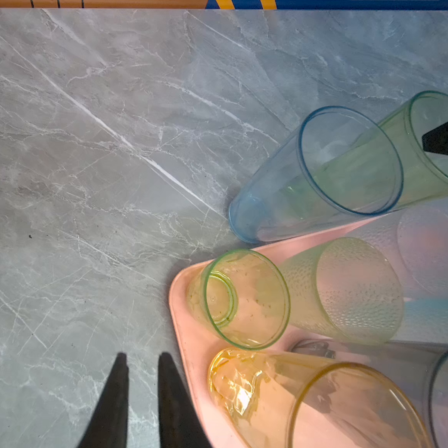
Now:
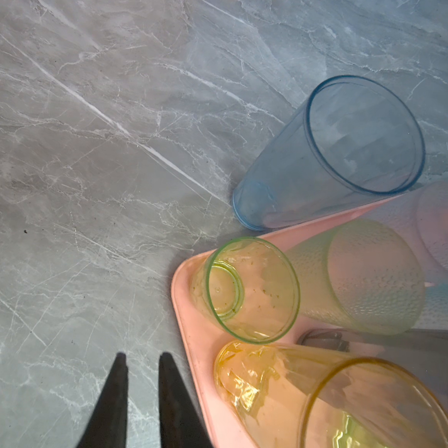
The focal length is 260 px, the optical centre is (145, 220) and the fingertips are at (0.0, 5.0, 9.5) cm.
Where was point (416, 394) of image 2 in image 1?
[392, 398]
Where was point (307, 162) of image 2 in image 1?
[299, 181]
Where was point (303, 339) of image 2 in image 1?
[292, 348]
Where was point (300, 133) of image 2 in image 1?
[294, 155]
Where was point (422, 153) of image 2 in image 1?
[401, 178]
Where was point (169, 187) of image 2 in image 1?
[169, 199]
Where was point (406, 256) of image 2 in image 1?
[387, 272]
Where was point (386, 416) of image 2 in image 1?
[366, 420]
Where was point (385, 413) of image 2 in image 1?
[366, 416]
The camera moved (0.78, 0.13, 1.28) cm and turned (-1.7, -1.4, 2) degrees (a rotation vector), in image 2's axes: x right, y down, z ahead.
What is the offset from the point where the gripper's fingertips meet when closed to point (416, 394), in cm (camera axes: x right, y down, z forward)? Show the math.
Same point in image 1: (392, 398)
Lens distortion: small, but non-square pixels can throw off triangulation
Estimated depth ≈ 12.9 cm
Right of the camera ≈ 13.5 cm
Down from the camera ≈ 8.1 cm
From the fingertips = (right, down, depth) - fingertips = (13.5, 8.1, 12.9) - (0.0, 5.0, 9.5) = (13.5, 3.1, 3.4) cm
Between the fingers? no
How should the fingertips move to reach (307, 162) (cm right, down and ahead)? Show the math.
Same point in image 1: (299, 181)
Lens distortion: small
With the camera's turn undone = (299, 181) rotated by (1.7, 1.4, -2) degrees = (307, 167)
Disparity in y = 167 - 162 = 5 px, too small to triangulate
Estimated depth ≈ 16.5 cm
Right of the camera ≈ 10.3 cm
Down from the camera ≈ -3.5 cm
From the fingertips = (right, down, depth) - fingertips = (10.3, -3.5, 16.5) - (0.0, 5.0, 9.5) = (10.3, -8.5, 7.0) cm
Between the fingers? no
